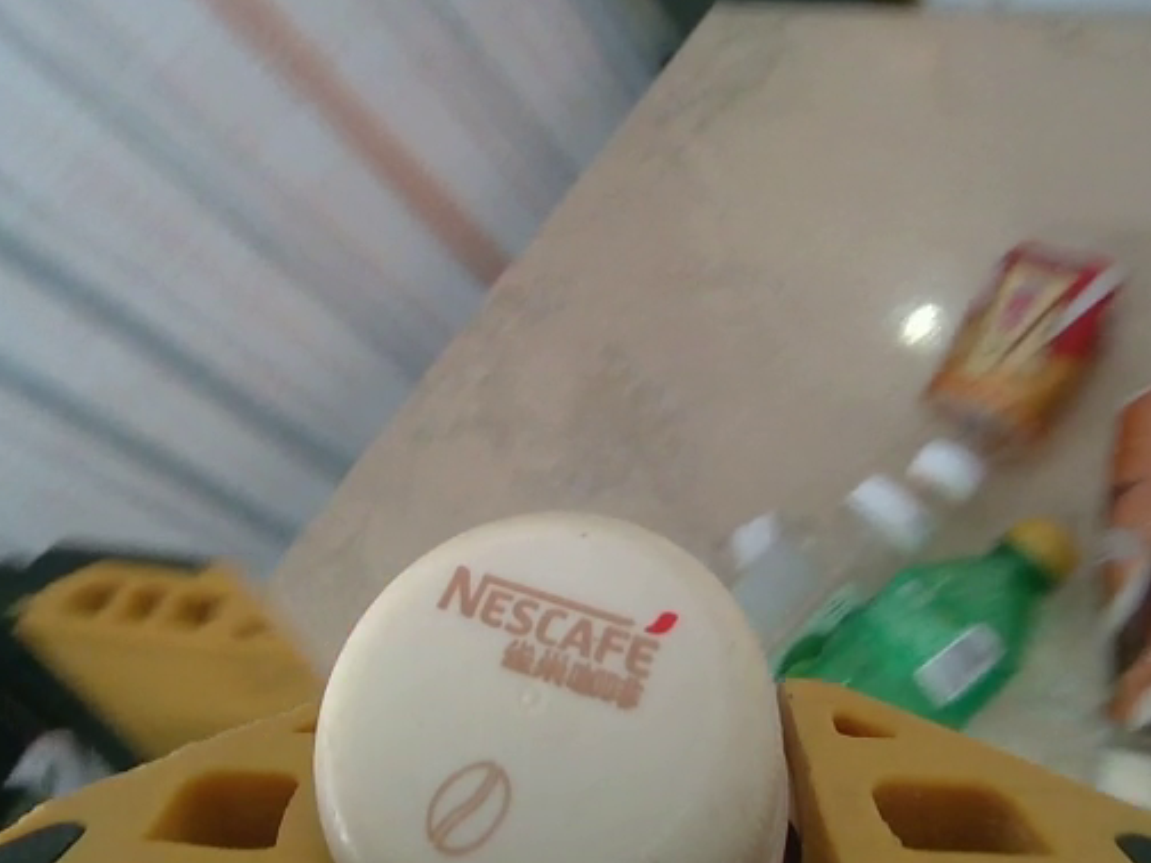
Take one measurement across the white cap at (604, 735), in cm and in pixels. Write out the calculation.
True size ≈ 3.2 cm
Edges: (318, 735), (779, 735)
Apparent size = 779 - 318 = 461 px
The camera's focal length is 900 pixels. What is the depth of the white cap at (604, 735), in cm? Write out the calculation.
Distance from the camera = focal length × true size / apparent size = 900 × 3.2 / 461 = 6.2 cm
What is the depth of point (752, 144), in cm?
67.4
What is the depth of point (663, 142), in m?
0.734
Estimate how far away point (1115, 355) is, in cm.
44.6
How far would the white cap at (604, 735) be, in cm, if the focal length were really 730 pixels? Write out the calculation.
Distance from the camera = focal length × true size / apparent size = 730 × 3.2 / 461 = 5.1 cm
